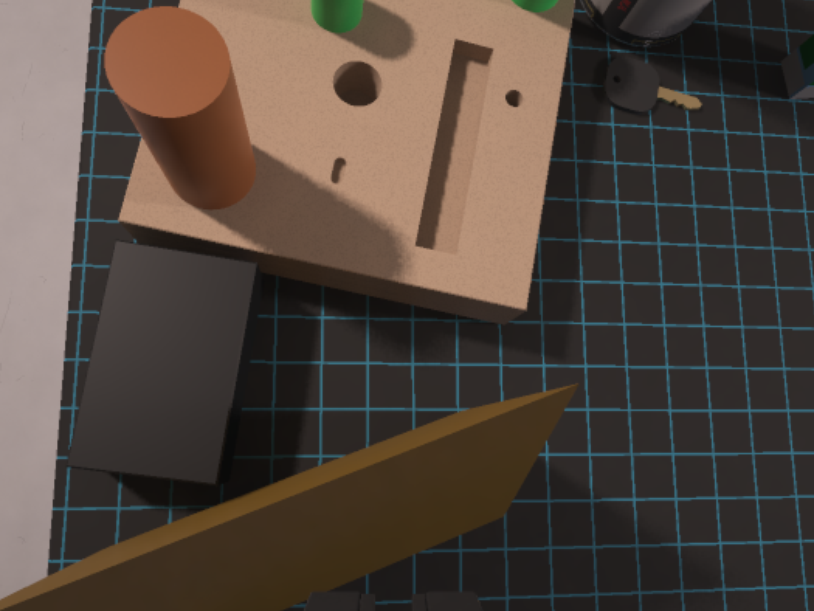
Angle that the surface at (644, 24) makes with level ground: 90 deg
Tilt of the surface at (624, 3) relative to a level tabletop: 90 deg
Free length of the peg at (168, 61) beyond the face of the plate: 69 mm
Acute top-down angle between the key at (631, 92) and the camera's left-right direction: 13 deg
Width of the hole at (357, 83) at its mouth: 21 mm
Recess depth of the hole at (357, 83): 22 mm
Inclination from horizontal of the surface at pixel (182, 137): 90 deg
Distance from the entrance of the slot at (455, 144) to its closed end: 9 mm
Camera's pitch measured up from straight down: 15 deg
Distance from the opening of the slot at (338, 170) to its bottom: 3 mm
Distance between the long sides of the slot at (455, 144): 18 mm
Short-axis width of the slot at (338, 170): 5 mm
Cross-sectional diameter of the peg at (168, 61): 35 mm
